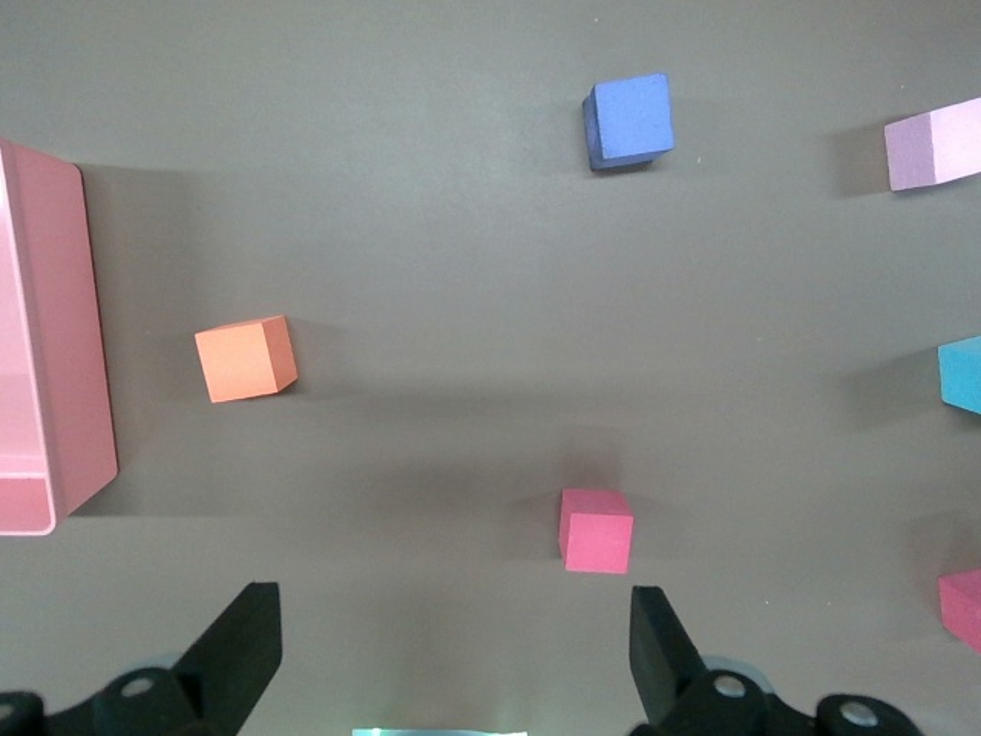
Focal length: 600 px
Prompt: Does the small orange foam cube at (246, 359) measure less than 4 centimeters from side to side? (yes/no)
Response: no

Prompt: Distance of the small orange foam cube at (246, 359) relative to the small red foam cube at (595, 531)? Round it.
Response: 35 centimeters

